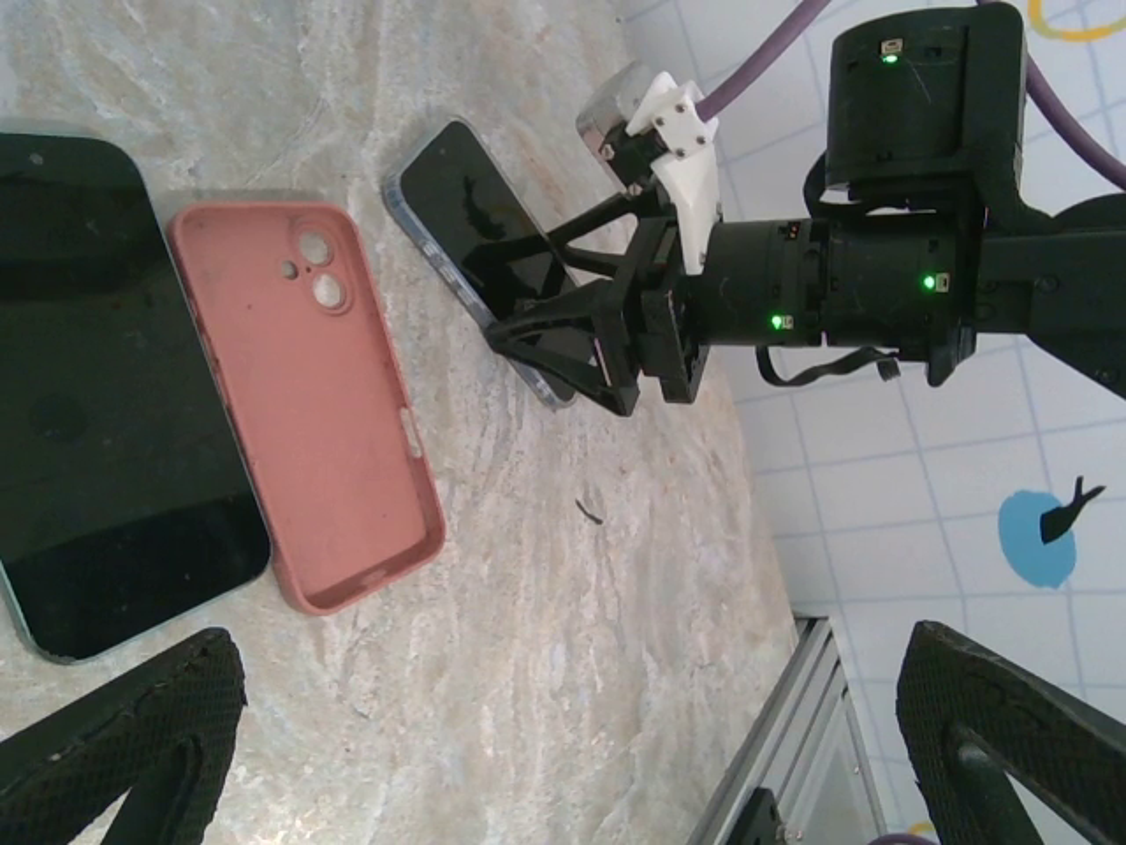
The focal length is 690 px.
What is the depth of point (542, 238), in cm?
38.2
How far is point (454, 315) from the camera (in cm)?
33.3
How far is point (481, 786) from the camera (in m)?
0.295
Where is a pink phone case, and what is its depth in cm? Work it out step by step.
Pixel: (275, 271)
Edges: (253, 202), (376, 588)
Apparent size = sqrt((376 - 253)^2 + (588 - 202)^2) = 405 px
True size: about 15.1 cm
Distance = focal length * true size / apparent size = 690 * 15.1 / 405 = 25.7 cm
